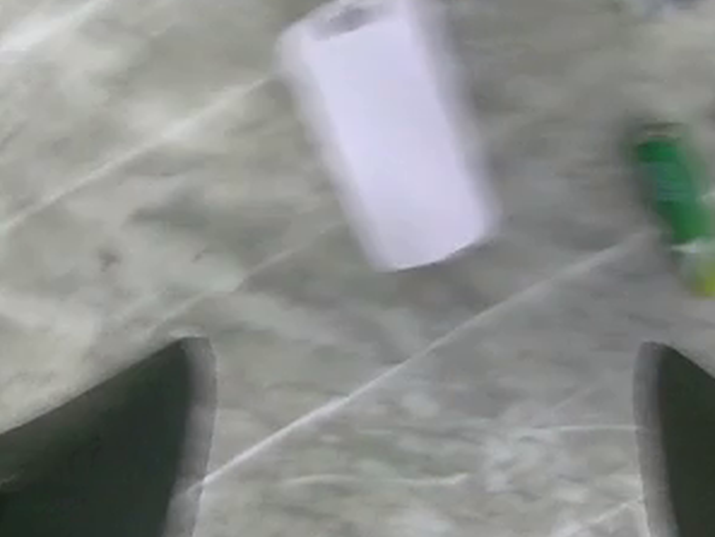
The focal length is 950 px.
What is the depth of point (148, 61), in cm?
18.2
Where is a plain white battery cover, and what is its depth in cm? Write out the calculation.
Pixel: (369, 61)
Edge pixels: (321, 149), (467, 107)
Apparent span = sqrt((467 - 321)^2 + (149 - 107)^2) = 152 px
Physical span ≈ 3.1 cm
Depth = focal length * physical span / apparent span = 950 * 3.1 / 152 = 19.4 cm
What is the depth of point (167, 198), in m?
0.195
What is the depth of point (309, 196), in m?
0.200
